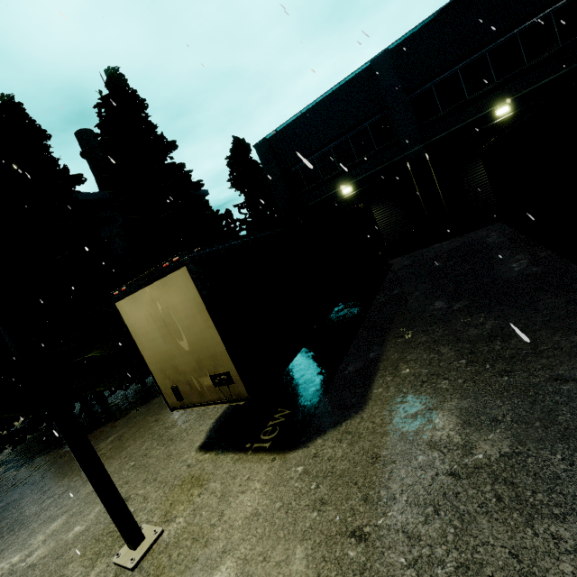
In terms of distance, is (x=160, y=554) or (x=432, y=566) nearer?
(x=432, y=566)

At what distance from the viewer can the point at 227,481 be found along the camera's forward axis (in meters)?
4.70

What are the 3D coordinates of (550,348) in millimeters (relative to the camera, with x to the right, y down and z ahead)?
(4053, 928, 4465)

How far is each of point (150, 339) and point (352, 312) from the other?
725 centimetres

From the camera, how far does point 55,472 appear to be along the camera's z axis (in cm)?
810

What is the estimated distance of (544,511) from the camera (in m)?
2.56

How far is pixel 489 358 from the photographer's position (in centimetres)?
486

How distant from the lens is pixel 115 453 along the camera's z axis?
764 centimetres

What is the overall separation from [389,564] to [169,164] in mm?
14458

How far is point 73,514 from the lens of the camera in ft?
18.7

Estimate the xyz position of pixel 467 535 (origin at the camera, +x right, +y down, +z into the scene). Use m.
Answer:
(1.63, 2.25, 2.63)

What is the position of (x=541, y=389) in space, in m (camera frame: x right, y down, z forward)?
(3.33, 1.34, 3.80)

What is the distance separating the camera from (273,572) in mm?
3047

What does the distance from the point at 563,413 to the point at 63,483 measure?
33.6ft

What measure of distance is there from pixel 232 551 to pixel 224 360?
2322mm

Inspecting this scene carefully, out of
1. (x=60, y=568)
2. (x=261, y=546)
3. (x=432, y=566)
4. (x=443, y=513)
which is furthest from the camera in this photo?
(x=60, y=568)

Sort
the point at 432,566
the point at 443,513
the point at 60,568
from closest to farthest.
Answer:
the point at 432,566
the point at 443,513
the point at 60,568

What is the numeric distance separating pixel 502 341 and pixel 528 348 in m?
0.48

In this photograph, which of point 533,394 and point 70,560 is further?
point 70,560

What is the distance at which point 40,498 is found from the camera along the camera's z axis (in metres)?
7.01

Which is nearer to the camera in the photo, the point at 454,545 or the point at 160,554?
the point at 454,545

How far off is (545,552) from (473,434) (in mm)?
1357

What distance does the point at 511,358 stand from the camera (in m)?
4.62
